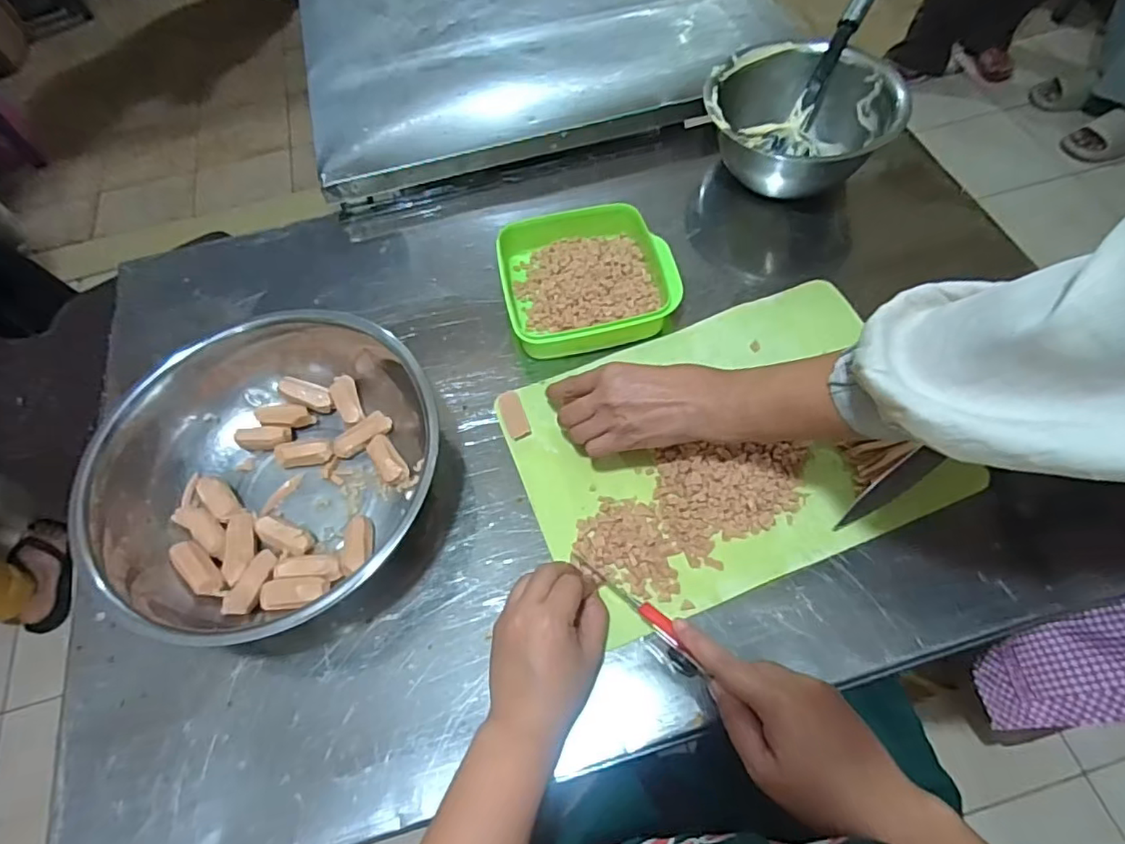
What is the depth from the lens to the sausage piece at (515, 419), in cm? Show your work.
Edge pixels: (503, 393), (521, 439)
Actual size parallel to the image plane ≈ 4.4 cm
Size in pixels = √((521 - 503)² + (439 - 393)²) = 49 px
Focal length ≈ 580 px
Depth = focal length × actual size / size in pixels = 580 × 4.4 / 49 = 52.1 cm
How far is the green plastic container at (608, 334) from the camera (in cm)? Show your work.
Edge pixels: (503, 297), (675, 262)
Actual size parallel to the image plane ≈ 17.0 cm
Size in pixels = √((675 - 503)² + (297 - 262)²) = 176 px
Depth = focal length × actual size / size in pixels = 580 × 17.0 / 176 = 56.0 cm
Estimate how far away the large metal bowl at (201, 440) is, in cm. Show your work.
Edge pixels: (75, 475), (434, 472)
Actual size parallel to the image plane ≈ 28.3 cm
Size in pixels = √((434 - 75)² + (475 - 472)²) = 359 px
Depth = focal length × actual size / size in pixels = 580 × 28.3 / 359 = 45.7 cm
